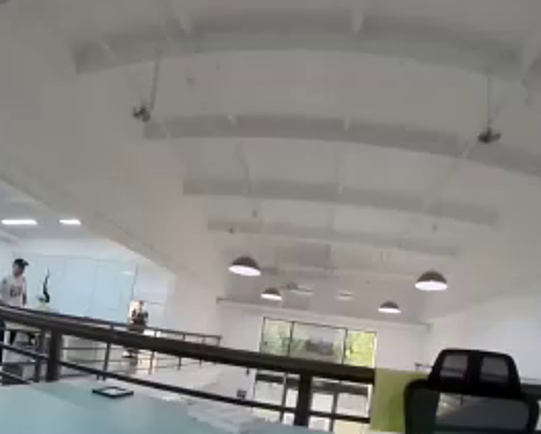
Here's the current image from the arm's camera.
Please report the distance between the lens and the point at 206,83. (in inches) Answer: 137.9
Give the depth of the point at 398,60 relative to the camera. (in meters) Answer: 2.788
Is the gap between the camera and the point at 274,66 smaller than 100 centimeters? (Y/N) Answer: N
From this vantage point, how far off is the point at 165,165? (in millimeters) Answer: 4981
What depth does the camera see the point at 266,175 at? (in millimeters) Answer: 5112
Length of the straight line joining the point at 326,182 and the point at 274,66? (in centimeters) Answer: 219.2
